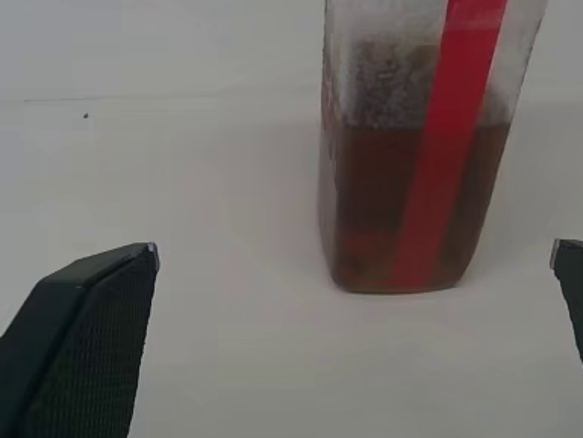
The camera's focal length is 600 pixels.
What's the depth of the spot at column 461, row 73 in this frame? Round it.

Depth: 13 centimeters.

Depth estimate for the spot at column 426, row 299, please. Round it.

Maybe 18 centimeters.

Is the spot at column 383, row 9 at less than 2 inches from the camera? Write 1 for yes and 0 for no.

0

